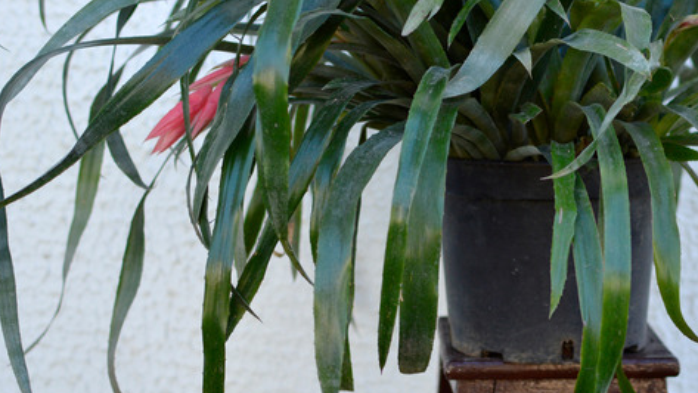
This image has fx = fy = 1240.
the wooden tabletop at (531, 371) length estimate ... 218 mm
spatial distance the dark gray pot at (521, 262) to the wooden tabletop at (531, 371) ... 102 mm
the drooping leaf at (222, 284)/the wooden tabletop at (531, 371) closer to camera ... The drooping leaf
